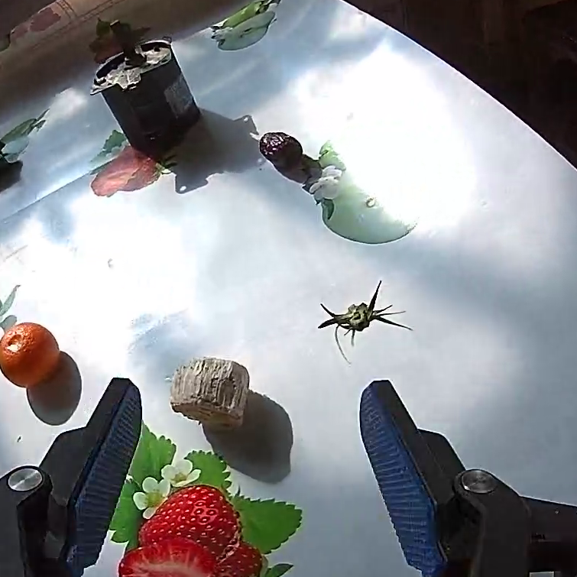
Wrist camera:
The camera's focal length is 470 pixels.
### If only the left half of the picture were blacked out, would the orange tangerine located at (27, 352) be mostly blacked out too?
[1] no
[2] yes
2

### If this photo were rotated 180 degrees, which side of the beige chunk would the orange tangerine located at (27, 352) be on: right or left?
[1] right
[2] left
1

